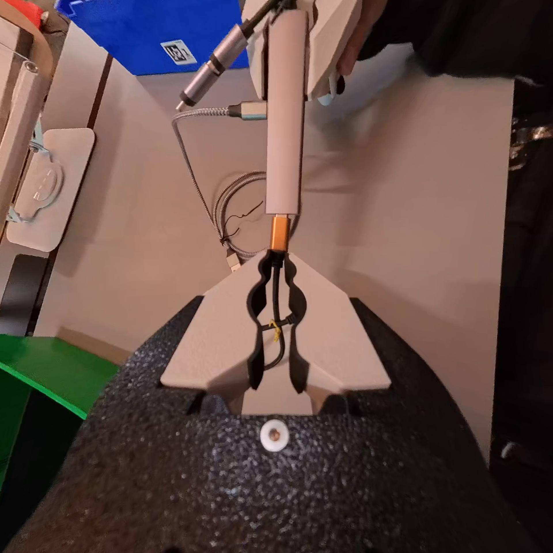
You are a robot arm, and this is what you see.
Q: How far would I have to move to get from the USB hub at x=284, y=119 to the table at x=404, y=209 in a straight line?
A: around 15.1 centimeters
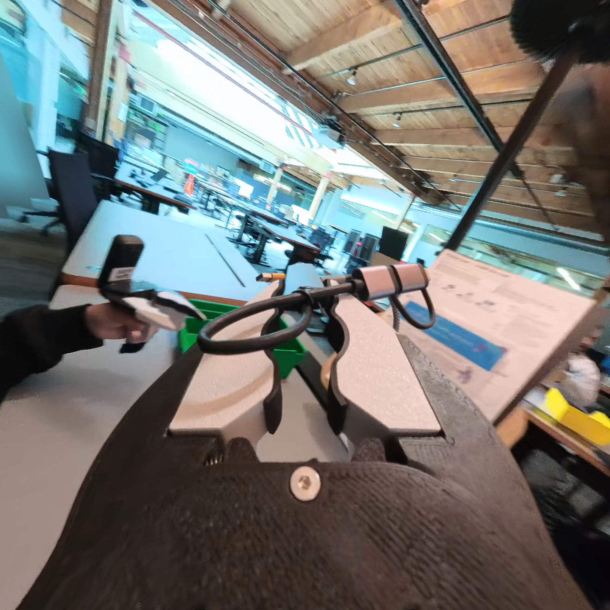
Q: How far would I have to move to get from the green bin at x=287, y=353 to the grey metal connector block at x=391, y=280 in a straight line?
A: around 54.5 centimeters
